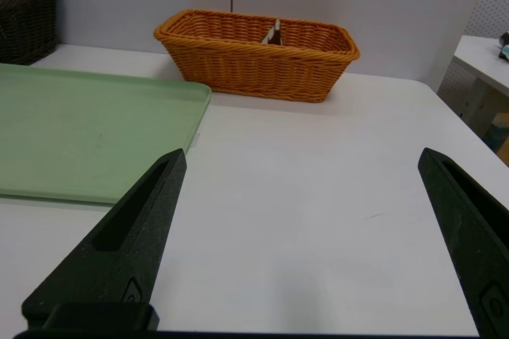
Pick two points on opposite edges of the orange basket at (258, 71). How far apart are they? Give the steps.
Physical span ~ 25.9 cm
Opposite edges: (163, 45), (348, 66)
Span in the image = sqrt((348 - 163)**2 + (66 - 45)**2) = 186 px
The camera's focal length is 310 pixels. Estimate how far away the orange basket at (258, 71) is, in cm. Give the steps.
Distance from the camera = focal length * physical span / span in the image = 310 * 25.9 / 186 = 43.2 cm
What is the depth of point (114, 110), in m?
0.402
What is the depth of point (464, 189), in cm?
9.4
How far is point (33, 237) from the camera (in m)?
0.238
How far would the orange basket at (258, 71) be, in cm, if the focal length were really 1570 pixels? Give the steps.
Distance from the camera = focal length * physical span / span in the image = 1570 * 25.9 / 186 = 218.6 cm
